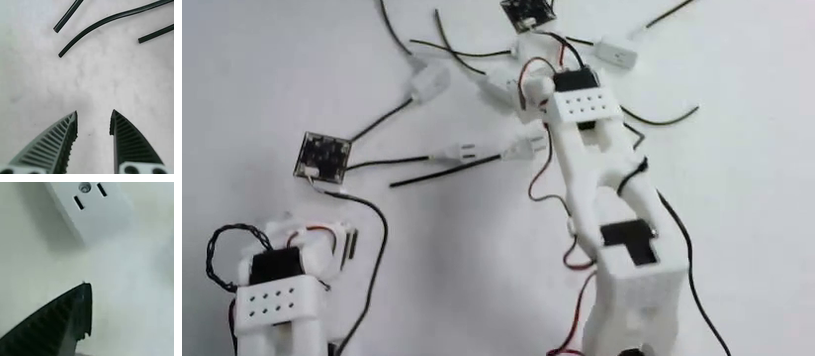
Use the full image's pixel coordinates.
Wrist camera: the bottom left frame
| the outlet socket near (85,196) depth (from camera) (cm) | 15.6 |
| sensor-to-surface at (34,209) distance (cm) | 16.9 |
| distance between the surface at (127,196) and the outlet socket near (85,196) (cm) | 2.7 |
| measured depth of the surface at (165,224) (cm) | 17.1 |
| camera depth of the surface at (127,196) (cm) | 17.2 |
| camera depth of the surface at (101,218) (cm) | 15.6 |
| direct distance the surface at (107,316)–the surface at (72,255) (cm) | 3.5 |
